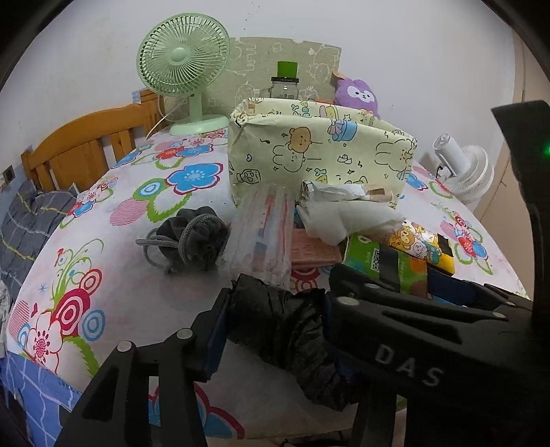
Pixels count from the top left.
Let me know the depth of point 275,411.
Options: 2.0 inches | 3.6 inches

3.6 inches

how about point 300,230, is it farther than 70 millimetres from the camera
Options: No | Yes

Yes

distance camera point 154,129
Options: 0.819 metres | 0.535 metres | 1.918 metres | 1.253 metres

0.535 metres

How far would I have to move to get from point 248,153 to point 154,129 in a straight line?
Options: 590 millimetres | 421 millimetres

590 millimetres

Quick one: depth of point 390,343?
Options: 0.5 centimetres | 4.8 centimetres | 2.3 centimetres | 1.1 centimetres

4.8 centimetres

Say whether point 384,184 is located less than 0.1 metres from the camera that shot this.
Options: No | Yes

No

